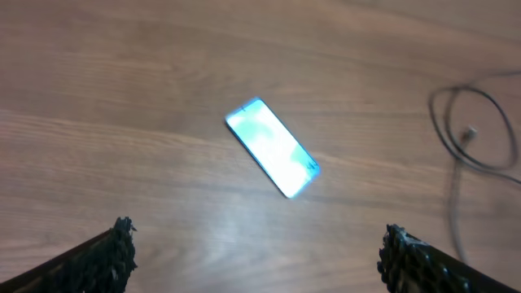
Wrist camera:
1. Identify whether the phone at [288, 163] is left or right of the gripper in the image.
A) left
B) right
B)
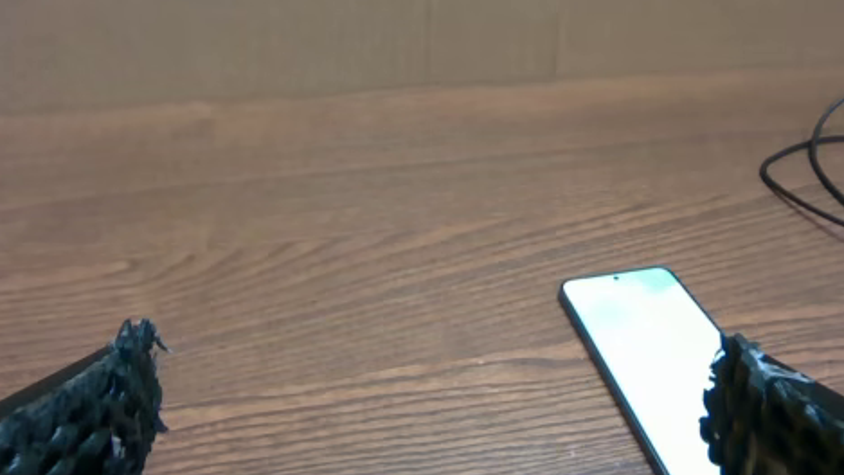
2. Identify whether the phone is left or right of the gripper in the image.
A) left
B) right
B)
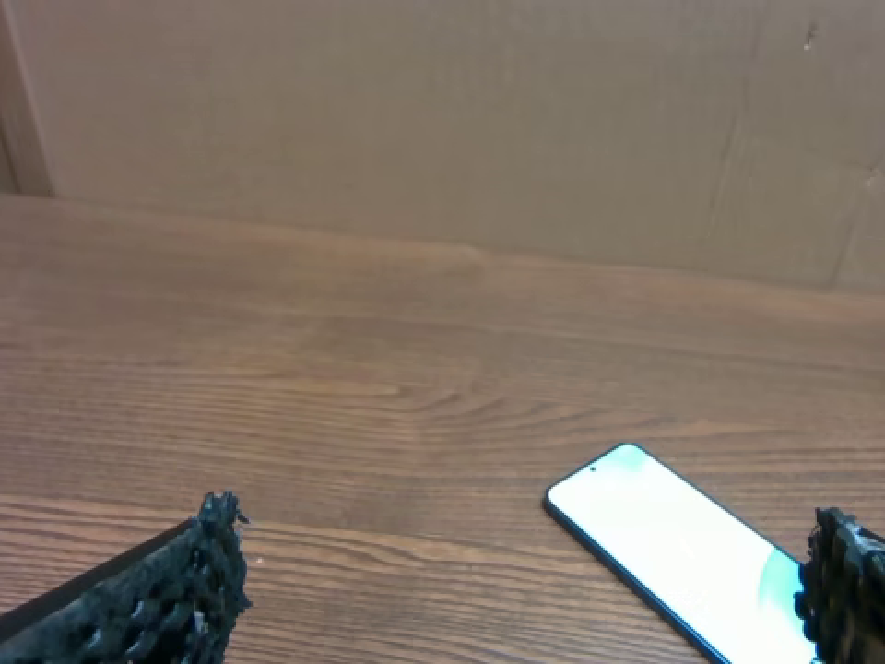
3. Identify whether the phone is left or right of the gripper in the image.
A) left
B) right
B)
